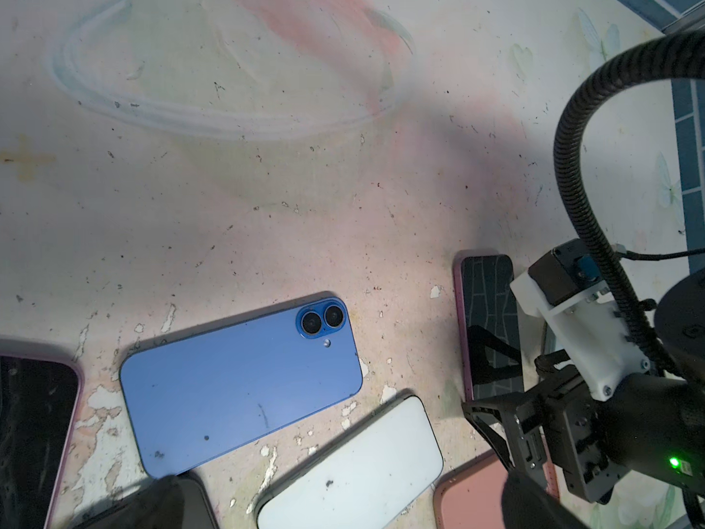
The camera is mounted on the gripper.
If the image is given a quarter turn clockwise, would the white phone at (331, 507) end up below or above the blue phone at (218, 388)?
Options: below | above
Answer: below
Would a gripper moving from the white phone at (331, 507) to the blue phone at (218, 388) need to go rightward in the frame?
Options: yes | no
Answer: no
